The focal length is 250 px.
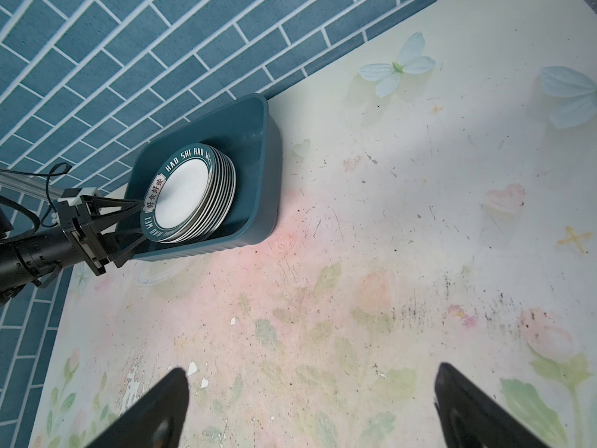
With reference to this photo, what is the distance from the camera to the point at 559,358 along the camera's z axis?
0.21m

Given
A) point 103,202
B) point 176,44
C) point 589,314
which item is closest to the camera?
point 589,314

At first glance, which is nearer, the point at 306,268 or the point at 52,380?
the point at 306,268

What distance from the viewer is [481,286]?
25.6 centimetres

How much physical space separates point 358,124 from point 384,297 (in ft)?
0.83

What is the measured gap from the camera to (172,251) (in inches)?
16.23

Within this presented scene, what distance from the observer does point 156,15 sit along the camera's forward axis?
423mm

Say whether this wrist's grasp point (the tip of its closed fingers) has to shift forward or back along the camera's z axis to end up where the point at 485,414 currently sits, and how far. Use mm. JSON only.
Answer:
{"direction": "back", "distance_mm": 28}

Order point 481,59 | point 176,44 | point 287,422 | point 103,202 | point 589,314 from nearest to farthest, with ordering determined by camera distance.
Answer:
point 589,314, point 287,422, point 481,59, point 103,202, point 176,44

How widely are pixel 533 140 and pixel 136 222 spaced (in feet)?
1.99

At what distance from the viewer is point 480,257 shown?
265mm

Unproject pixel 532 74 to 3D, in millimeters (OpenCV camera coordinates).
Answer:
(284, -170, 303)

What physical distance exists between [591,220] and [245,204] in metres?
0.44

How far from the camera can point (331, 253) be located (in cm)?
35.1

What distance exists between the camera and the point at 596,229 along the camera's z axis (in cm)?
22.9

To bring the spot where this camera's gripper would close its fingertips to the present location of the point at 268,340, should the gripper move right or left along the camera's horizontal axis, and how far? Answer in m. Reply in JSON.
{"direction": "left", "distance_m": 0.045}

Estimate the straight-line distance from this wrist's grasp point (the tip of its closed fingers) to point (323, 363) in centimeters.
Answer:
24.2

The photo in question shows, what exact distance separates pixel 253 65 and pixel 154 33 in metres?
0.17

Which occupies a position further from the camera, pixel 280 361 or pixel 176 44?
pixel 176 44

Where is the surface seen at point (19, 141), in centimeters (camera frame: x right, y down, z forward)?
(-63.8, -17.6, 60.9)

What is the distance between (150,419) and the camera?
0.07m

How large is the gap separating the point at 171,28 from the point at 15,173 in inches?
23.34

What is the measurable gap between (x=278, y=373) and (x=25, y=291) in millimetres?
742

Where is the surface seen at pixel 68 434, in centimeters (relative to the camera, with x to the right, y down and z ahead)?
(-45.2, 38.6, 49.3)

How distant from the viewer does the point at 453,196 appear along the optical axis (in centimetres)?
29.9

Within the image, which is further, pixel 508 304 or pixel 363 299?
pixel 363 299

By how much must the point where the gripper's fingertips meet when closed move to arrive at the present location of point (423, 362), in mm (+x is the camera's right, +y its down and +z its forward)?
(131, 83, 165)
